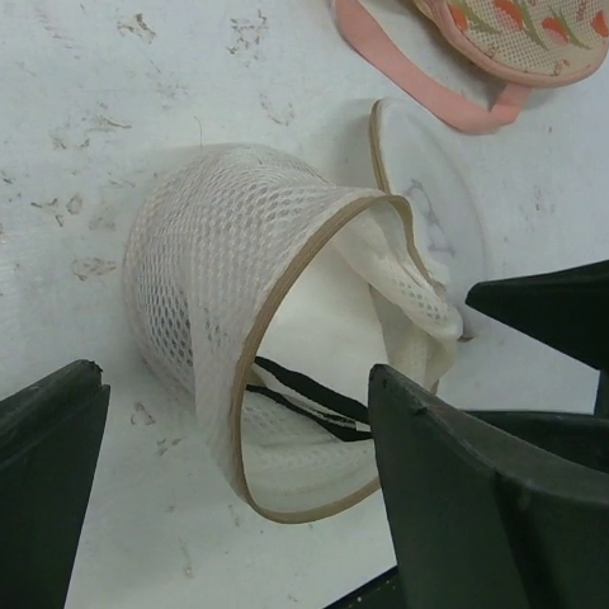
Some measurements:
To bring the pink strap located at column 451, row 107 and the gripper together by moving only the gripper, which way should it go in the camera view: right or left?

right

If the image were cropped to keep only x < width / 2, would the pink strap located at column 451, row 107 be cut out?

yes

